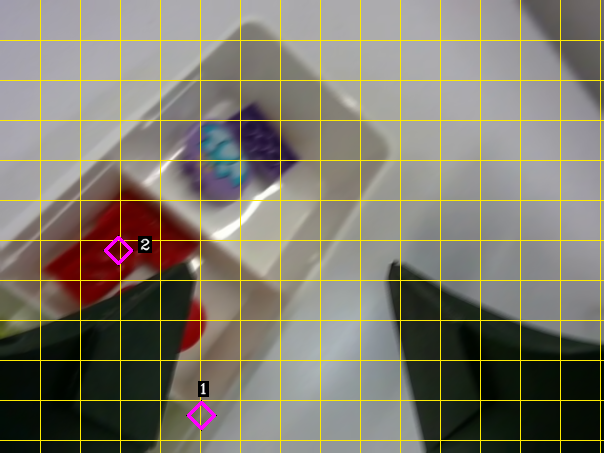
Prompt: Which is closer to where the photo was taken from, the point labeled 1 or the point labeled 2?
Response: point labeled 1

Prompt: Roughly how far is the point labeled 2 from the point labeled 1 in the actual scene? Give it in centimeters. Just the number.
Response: 11.8

